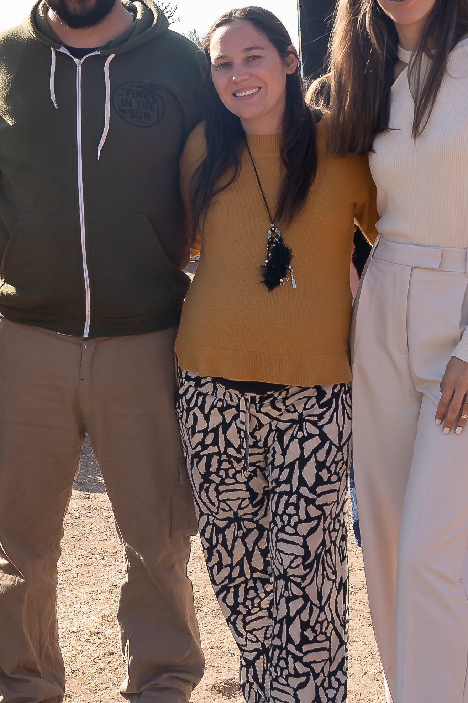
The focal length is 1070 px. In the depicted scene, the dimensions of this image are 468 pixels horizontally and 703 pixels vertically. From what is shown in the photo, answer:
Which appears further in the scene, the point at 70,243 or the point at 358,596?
the point at 358,596

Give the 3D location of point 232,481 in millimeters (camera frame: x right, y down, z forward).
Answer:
(-4, 329, 2732)

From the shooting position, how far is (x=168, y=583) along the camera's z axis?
120 inches

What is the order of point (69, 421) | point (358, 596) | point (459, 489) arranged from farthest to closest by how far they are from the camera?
1. point (358, 596)
2. point (69, 421)
3. point (459, 489)

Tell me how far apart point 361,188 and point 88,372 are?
0.87 metres

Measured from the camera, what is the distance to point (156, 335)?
2.87m

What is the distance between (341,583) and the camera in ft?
9.02

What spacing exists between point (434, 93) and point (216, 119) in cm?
57

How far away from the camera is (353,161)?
2602mm

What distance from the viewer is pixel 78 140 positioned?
107 inches

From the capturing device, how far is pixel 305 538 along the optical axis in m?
2.67

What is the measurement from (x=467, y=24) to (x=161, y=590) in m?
1.72

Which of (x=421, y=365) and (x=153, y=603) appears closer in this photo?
(x=421, y=365)

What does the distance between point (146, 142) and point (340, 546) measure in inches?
45.0

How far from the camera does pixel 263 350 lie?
2.57 metres

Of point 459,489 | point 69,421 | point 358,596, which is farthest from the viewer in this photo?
point 358,596

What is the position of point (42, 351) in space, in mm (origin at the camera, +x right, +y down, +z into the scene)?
(-513, 1, 2839)

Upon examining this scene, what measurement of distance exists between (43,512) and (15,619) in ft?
1.01

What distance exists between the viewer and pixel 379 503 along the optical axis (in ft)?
8.55

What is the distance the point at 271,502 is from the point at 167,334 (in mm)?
532

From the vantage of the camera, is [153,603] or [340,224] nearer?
[340,224]

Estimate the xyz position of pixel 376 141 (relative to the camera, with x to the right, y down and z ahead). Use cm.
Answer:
(33, -49, 250)

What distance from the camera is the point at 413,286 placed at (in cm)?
245
